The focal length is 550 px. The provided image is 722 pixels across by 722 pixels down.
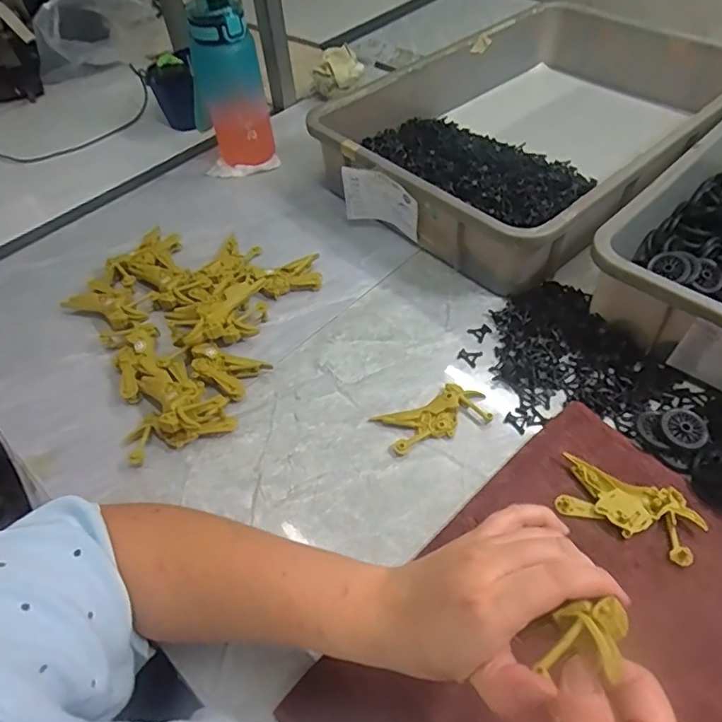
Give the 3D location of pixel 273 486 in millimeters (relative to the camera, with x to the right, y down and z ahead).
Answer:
(-76, 109, 472)

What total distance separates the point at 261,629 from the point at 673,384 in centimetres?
41.5

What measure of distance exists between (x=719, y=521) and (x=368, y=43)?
104.0 cm

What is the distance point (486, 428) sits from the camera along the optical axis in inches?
19.51

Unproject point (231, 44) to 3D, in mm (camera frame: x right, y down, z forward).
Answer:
(-163, -397, 689)

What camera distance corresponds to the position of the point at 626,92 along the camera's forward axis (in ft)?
2.86

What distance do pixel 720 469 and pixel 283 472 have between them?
0.35m

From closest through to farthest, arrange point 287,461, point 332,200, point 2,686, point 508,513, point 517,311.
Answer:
1. point 2,686
2. point 508,513
3. point 287,461
4. point 517,311
5. point 332,200

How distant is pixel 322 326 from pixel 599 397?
284mm

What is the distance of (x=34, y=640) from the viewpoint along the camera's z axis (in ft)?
0.86

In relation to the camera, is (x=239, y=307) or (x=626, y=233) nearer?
(x=626, y=233)

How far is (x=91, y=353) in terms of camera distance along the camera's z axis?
0.60 m

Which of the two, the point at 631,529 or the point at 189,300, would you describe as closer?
the point at 631,529

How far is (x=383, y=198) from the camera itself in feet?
2.07

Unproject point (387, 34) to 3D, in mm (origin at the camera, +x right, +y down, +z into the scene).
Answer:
(54, -668, 1120)

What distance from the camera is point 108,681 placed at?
31.7 centimetres

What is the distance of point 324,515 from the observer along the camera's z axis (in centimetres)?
45.0

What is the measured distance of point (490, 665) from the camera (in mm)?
261

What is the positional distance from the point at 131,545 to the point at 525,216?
0.53m

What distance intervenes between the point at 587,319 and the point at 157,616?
18.45 inches

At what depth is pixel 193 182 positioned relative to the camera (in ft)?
2.68

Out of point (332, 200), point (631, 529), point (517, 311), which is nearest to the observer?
point (631, 529)
